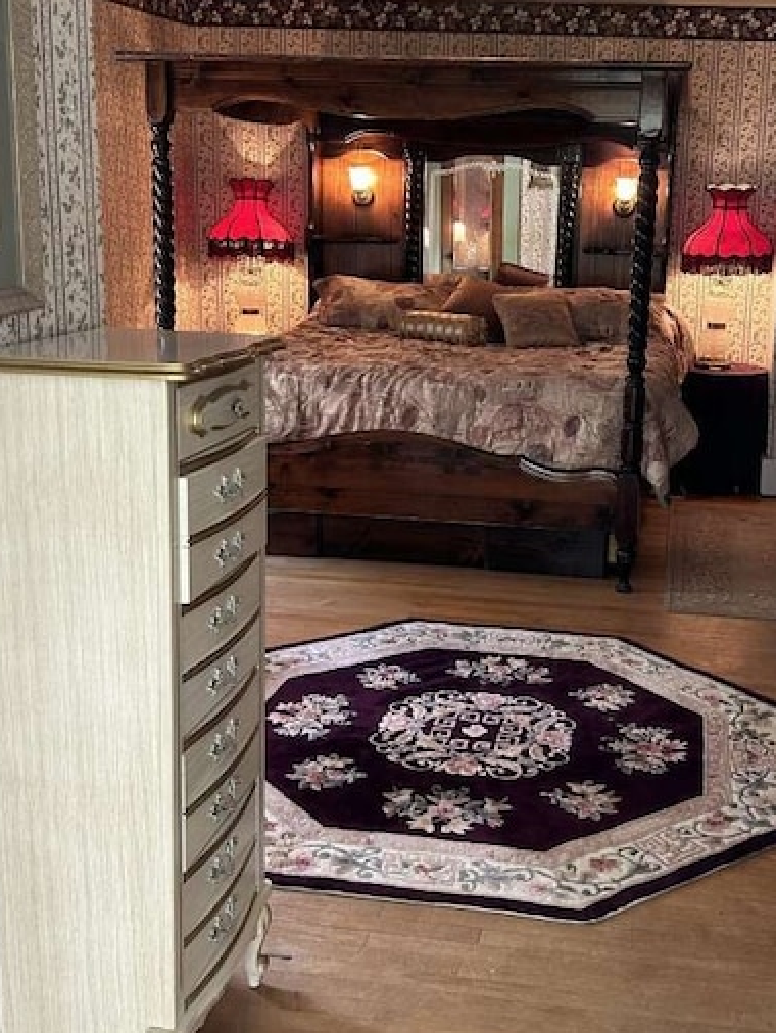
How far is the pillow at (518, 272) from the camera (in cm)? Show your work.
Edge pixels: (495, 271), (549, 283)
True size ~ 29.3 cm
Size in pixels = sqrt((549 - 495)**2 + (283 - 271)**2) = 55 px
Focal length ~ 1270 px
Distance from the camera = focal length * true size / size in pixels = 1270 * 29.3 / 55 = 676.6 cm
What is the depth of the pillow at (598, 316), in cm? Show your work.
Edge pixels: (569, 309), (629, 309)
True size ~ 29.4 cm
Size in pixels = 629 - 569 = 60 px
Distance from the camera = focal length * true size / size in pixels = 1270 * 29.4 / 60 = 622.3 cm
